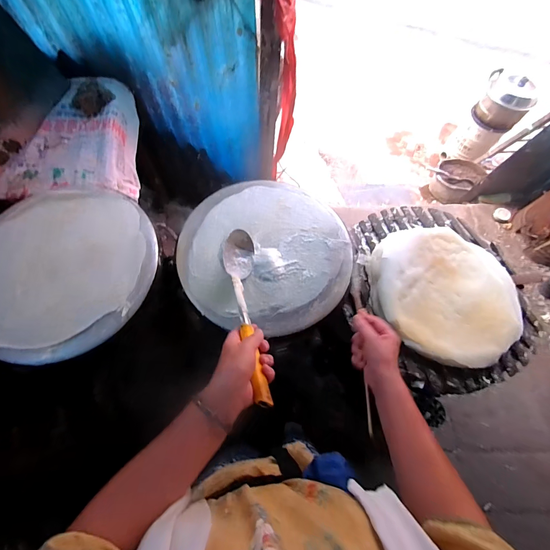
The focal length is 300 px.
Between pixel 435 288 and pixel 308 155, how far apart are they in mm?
1665

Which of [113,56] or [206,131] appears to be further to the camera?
[206,131]

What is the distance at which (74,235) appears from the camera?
0.587 m

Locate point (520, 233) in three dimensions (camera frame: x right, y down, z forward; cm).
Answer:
(127.6, -22.3, 164.5)

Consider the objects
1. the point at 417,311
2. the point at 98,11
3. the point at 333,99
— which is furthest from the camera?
the point at 333,99

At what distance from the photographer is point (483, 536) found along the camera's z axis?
12.90 inches

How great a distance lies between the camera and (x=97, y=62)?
947 mm

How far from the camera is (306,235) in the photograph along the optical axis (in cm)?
67.3

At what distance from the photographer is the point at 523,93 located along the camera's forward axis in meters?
1.814

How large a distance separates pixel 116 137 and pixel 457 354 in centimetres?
110.9

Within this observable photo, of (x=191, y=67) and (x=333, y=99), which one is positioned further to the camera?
(x=333, y=99)

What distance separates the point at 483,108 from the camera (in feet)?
6.348

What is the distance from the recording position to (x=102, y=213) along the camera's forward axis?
0.608 meters

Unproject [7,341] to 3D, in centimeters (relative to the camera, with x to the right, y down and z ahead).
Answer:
(-48.4, 11.9, 51.9)

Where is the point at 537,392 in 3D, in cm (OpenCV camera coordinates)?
(116.8, 52.4, 142.7)

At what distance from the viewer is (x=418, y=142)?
2.420 m

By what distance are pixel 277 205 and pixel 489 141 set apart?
207.7 cm

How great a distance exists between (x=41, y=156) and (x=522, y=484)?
83.05 inches

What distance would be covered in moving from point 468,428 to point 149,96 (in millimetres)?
1890

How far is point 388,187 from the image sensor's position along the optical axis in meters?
2.036

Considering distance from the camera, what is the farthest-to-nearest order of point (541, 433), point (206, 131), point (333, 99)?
1. point (333, 99)
2. point (541, 433)
3. point (206, 131)

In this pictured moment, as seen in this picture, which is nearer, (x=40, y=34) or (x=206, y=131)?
(x=40, y=34)

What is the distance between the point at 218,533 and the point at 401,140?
2.741 metres
